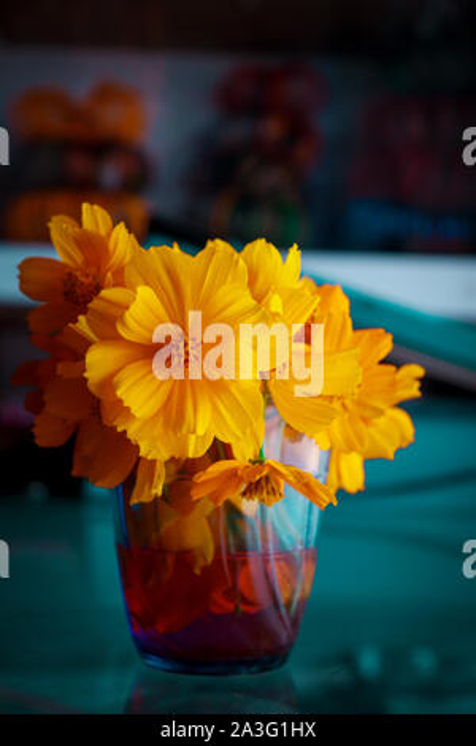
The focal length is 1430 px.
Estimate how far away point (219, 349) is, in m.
0.412
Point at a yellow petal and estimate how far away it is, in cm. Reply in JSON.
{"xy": [142, 316], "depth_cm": 41.0}
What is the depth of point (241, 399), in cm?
41.4
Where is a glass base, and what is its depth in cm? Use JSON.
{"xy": [213, 665], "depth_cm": 46.8}
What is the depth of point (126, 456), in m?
0.440
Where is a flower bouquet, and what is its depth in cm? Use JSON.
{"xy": [208, 424], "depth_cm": 41.3}
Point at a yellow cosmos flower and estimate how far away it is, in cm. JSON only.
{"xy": [135, 353], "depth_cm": 41.6}
